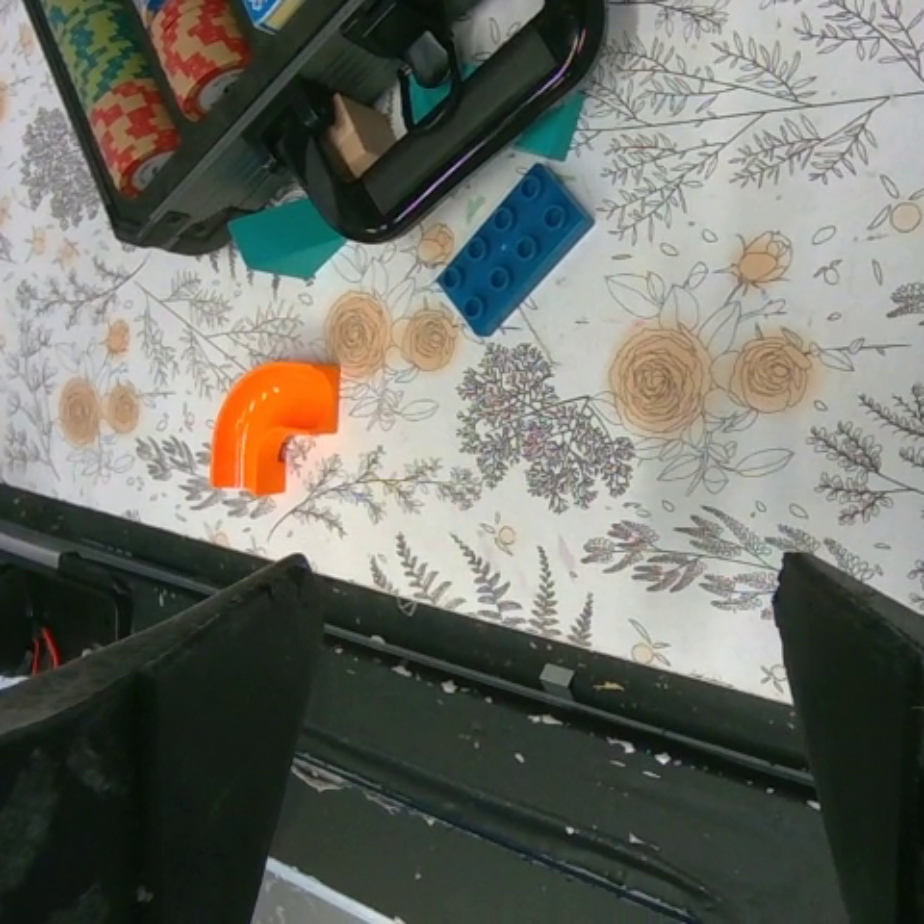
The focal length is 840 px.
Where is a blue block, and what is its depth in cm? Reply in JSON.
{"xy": [513, 247], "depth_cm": 32.3}
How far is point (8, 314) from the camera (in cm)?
50.9
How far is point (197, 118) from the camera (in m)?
0.34
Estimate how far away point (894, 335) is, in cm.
26.9
